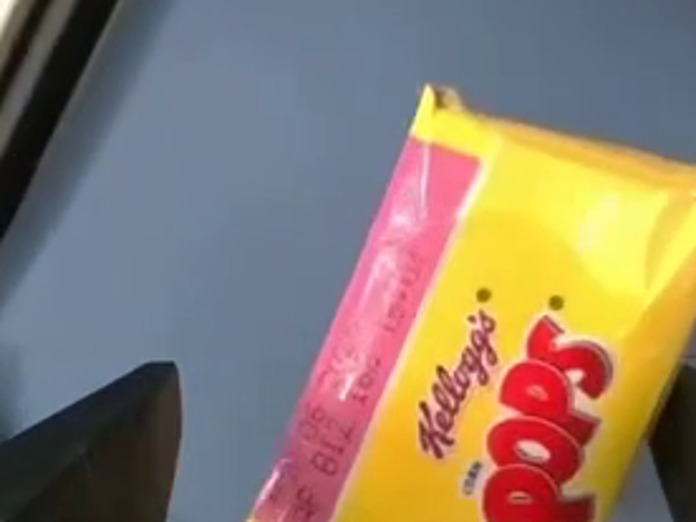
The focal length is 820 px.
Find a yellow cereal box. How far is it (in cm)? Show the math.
Pixel: (551, 235)
Opposite edges: (335, 320), (635, 445)
Apparent size = √((635 − 335)² + (445 − 320)²) = 325 px
Real size ≈ 3.7 cm
Distance from the camera = focal length × real size ÷ apparent size = 820 × 3.7 ÷ 325 = 9.3 cm
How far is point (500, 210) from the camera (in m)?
0.093
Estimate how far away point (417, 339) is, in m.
0.096
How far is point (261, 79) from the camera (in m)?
0.244
